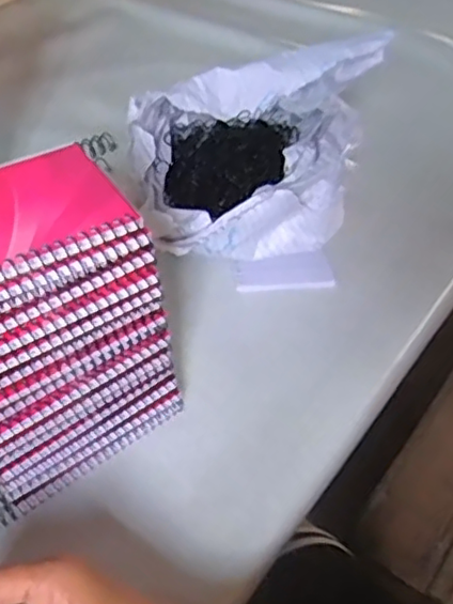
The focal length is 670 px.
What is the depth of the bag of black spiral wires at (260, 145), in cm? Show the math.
Edge pixels: (128, 135), (361, 135)
True span ≈ 19.3 cm
Span in pixels = 361 − 128 = 233 px
Distance = focal length × true span / span in pixels = 670 × 19.3 / 233 = 55.5 cm
